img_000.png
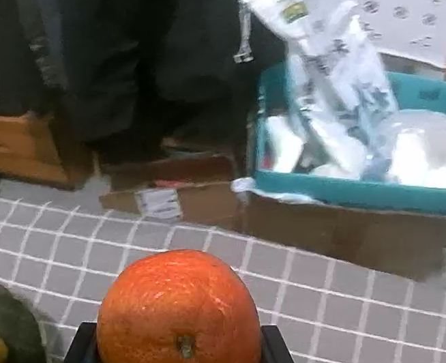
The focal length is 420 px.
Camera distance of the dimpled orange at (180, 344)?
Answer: 89 millimeters
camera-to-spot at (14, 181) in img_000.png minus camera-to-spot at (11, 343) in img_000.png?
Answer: 682 millimeters
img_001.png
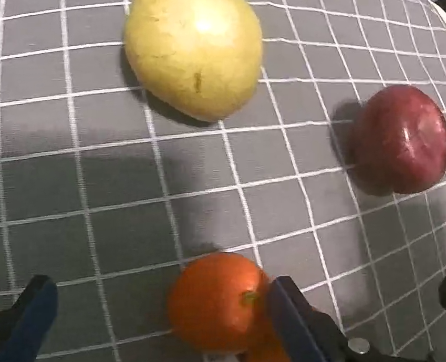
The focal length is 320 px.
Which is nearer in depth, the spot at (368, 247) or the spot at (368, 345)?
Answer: The spot at (368, 345)
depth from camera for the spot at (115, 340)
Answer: 129 millimeters
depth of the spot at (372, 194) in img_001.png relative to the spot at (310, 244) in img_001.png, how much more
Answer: 28 millimeters
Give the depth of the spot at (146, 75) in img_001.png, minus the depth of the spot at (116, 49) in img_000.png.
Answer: -439 millimeters
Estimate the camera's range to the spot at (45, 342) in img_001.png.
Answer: 115 millimeters
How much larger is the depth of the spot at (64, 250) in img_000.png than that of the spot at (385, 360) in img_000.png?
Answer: 81 millimeters
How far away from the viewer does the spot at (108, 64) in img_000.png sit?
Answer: 582 millimeters
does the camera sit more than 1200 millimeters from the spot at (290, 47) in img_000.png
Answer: No
